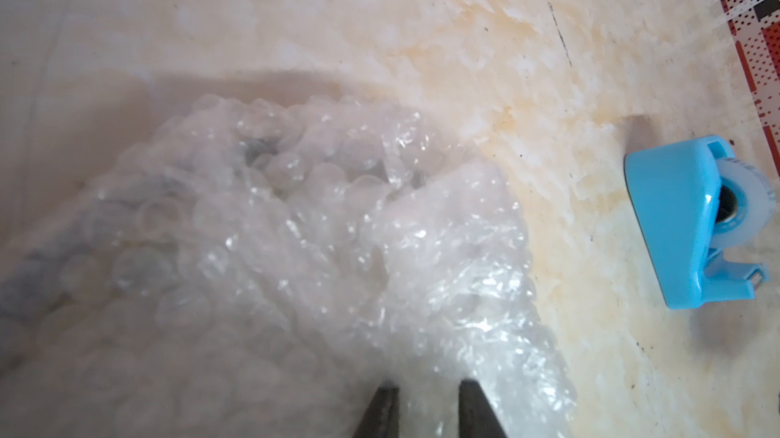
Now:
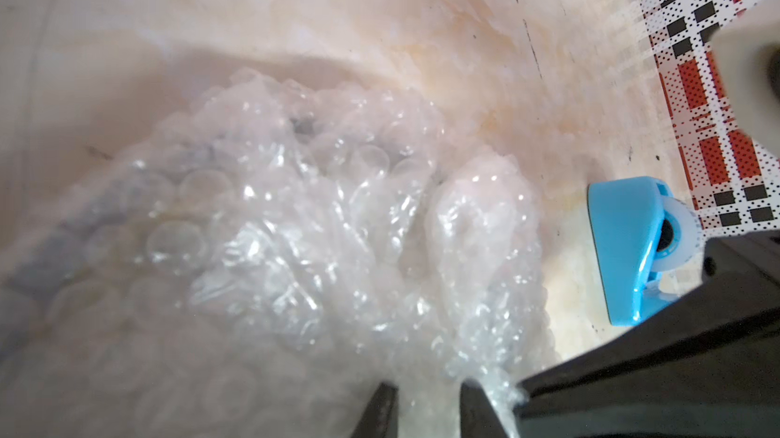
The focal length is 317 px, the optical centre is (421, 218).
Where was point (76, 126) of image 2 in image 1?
[68, 163]
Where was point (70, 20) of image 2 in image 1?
[65, 67]
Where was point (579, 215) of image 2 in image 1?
[621, 215]
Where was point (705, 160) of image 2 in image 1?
out of view
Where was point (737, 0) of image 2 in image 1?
out of view
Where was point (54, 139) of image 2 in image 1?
[49, 177]
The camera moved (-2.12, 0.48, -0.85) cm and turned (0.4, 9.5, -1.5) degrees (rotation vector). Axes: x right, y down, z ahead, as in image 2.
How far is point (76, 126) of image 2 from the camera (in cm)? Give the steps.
Match in image 1: (68, 163)
Lens distortion: small
Corrected for the turn = (68, 163) rotated by (-0.4, -9.5, 1.5) degrees = (-75, 140)
Shift in x = -75 − 76 = -151 px
Pixels from centre = -75 − 421 = -496 px
Depth = (focal length × move right − pixels from centre × move ahead) ÷ shift = (317 × (-2.12) − (-496) × (-0.85)) ÷ (-151) = (-672.04 − 421.6) ÷ (-151) = -1093.64 ÷ (-151) = 7.2 cm
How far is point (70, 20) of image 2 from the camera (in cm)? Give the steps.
Match in image 1: (65, 67)
Lens distortion: small, but non-square pixels can throw off triangulation
Depth by eye ≈ 7.5 cm
